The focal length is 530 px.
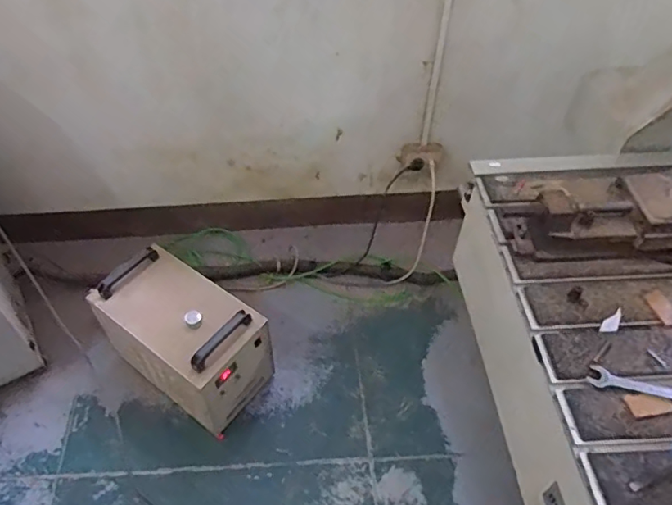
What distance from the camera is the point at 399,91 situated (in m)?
1.710

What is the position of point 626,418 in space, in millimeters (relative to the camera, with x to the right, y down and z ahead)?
(433, 249, 826)

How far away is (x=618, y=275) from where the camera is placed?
3.300 ft

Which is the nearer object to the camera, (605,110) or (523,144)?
(605,110)

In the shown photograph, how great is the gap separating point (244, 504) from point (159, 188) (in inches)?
46.13

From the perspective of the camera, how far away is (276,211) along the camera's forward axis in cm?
201.5

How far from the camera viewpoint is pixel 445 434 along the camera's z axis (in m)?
1.573

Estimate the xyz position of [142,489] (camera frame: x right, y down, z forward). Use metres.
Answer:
(-0.551, 0.670, 1.447)

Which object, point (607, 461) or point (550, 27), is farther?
point (550, 27)

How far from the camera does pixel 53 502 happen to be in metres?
1.417

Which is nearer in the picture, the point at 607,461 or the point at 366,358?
the point at 607,461

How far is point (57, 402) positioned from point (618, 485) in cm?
152.6

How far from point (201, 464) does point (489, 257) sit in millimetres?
998

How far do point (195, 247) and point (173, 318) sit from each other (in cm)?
60.8

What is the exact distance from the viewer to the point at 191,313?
1419mm

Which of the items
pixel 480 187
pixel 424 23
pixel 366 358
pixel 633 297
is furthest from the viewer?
pixel 366 358

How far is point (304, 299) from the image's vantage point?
189.3 cm

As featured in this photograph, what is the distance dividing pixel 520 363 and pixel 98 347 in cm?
131.2

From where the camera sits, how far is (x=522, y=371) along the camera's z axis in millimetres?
1070

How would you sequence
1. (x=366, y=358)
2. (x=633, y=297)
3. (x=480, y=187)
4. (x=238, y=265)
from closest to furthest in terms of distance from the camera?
(x=633, y=297) → (x=480, y=187) → (x=366, y=358) → (x=238, y=265)

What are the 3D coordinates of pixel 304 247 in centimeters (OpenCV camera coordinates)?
(-12.1, -1.7, 198.4)

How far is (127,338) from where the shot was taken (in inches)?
64.61

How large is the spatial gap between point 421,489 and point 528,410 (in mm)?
573
